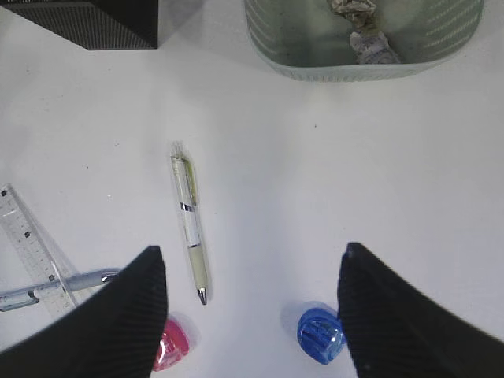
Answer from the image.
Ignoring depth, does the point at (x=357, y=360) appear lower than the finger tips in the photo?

yes

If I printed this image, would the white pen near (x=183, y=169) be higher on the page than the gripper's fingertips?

yes

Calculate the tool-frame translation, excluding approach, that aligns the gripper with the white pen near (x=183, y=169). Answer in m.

0.057 metres left; 0.069 metres down

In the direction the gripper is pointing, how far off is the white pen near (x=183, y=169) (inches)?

about 8.8 inches

